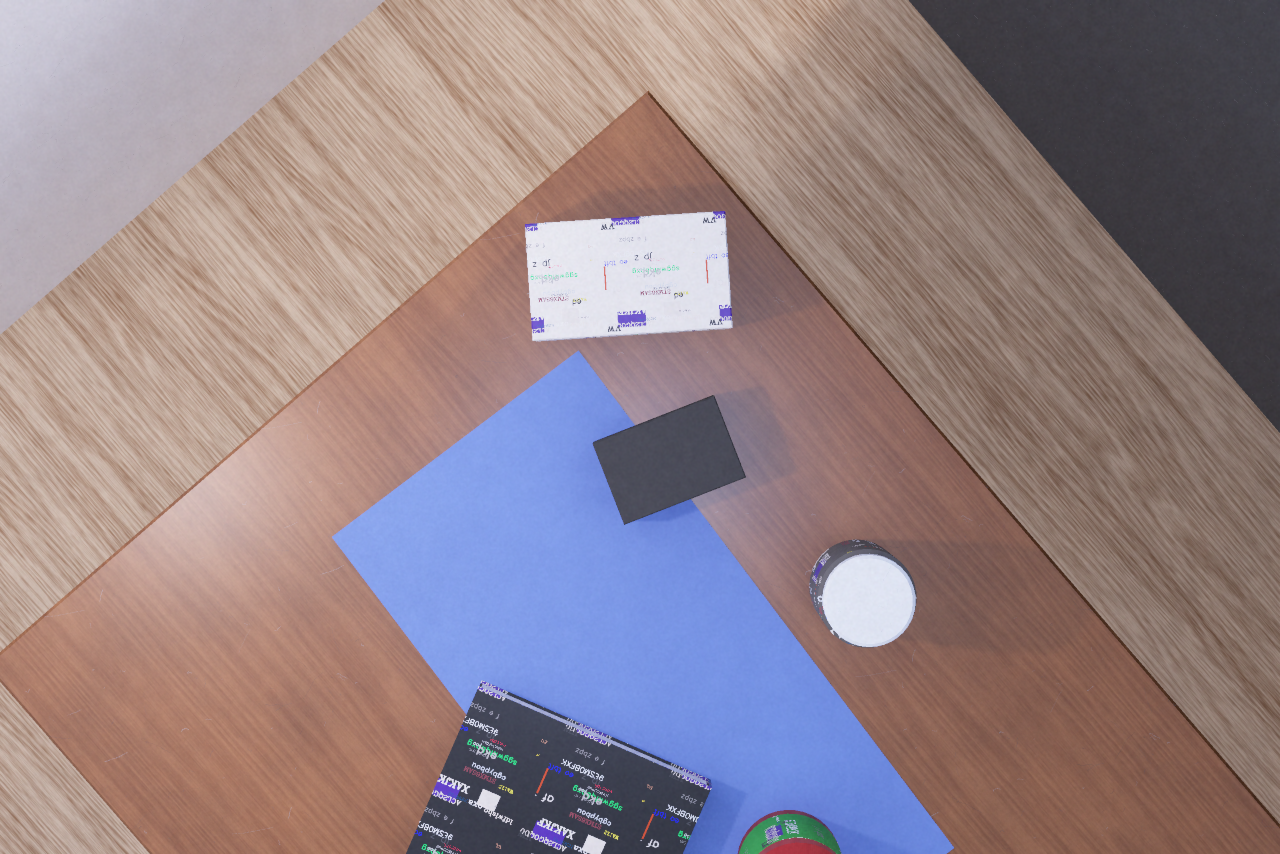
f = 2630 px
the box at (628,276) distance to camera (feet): 5.3
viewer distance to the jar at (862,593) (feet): 5.2
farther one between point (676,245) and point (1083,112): point (1083,112)
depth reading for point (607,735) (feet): 5.6
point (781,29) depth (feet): 8.2
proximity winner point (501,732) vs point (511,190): point (501,732)
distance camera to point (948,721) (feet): 5.6
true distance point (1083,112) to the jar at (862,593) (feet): 2.5
